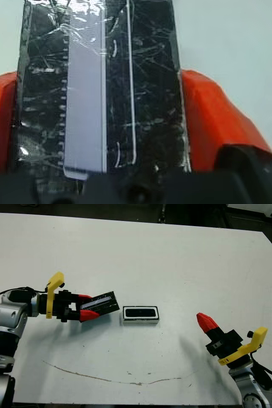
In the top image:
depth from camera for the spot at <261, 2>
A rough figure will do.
About 27 centimeters
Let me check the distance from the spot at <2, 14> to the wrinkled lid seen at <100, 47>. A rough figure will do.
About 10 centimeters
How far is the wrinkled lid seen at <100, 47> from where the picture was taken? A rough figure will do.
About 11 centimeters
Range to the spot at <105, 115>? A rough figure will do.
About 10 centimeters
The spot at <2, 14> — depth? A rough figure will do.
About 18 centimeters
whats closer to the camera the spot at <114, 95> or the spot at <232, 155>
The spot at <232, 155>
